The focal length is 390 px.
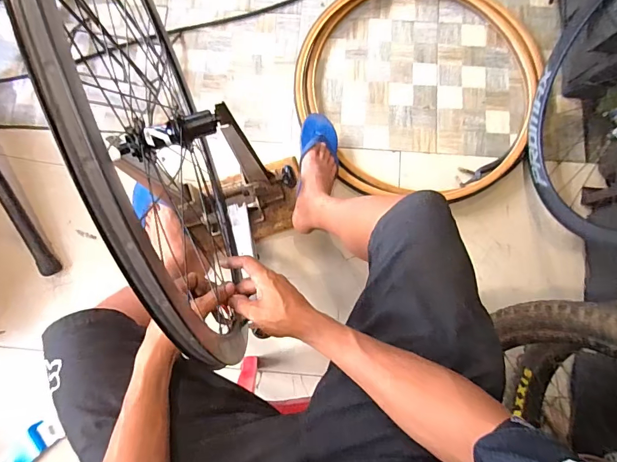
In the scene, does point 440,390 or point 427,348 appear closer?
point 440,390

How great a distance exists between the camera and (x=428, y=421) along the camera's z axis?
1.335ft

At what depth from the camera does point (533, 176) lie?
1.02 metres

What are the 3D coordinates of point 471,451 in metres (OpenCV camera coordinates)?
(0.149, 0.201, 0.371)

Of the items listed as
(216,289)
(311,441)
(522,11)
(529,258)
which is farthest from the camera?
(522,11)

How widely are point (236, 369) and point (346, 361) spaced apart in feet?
2.01

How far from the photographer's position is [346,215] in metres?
0.76

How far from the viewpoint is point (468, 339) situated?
1.619 ft

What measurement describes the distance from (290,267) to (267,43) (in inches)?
25.45

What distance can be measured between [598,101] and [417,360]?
1.06 metres

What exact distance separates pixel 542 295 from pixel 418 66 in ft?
2.31

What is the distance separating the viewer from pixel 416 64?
44.39 inches

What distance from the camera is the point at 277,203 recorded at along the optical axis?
1004 millimetres

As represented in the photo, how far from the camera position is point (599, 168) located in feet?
3.49

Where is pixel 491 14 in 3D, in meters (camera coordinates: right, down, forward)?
(0.537, -0.635, 1.144)

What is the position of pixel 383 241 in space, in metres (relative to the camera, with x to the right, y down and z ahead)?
(0.108, 0.014, 0.571)

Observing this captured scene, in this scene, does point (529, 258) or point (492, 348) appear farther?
point (529, 258)

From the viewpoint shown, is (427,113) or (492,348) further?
(427,113)

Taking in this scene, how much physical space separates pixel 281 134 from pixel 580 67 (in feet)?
2.66

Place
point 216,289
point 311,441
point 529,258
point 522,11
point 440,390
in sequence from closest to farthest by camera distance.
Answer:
point 440,390, point 311,441, point 216,289, point 529,258, point 522,11

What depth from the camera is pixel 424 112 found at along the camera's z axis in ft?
3.59

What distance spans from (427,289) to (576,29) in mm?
889

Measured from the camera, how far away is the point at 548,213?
103.4cm
